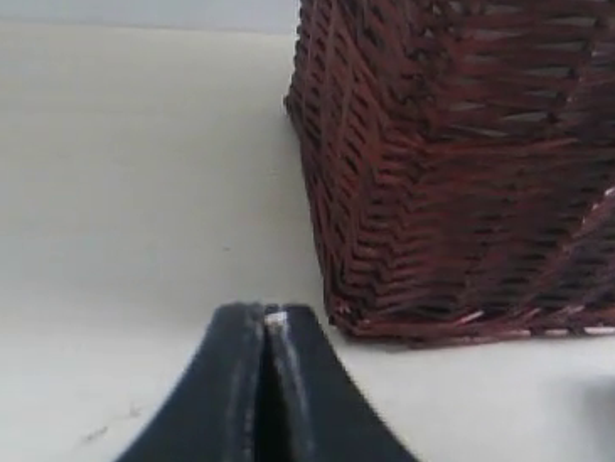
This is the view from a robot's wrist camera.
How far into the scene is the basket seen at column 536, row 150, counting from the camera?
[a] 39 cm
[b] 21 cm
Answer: a
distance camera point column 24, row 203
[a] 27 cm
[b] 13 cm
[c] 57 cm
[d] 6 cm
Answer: c
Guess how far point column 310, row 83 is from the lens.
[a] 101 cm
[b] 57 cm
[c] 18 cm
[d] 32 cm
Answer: b
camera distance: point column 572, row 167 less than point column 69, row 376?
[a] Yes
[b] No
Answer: a
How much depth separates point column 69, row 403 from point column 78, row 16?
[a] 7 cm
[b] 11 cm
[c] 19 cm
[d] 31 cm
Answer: c
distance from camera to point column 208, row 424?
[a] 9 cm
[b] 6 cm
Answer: a
